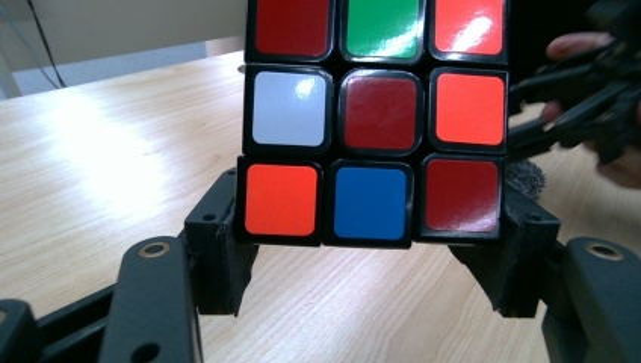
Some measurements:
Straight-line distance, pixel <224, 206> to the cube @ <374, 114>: 4.1 cm.
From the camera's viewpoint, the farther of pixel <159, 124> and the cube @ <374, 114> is pixel <159, 124>.
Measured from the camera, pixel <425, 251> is 23.3 cm away.
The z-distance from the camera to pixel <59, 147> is 30.2 cm.
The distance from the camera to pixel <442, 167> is 7.5 cm.
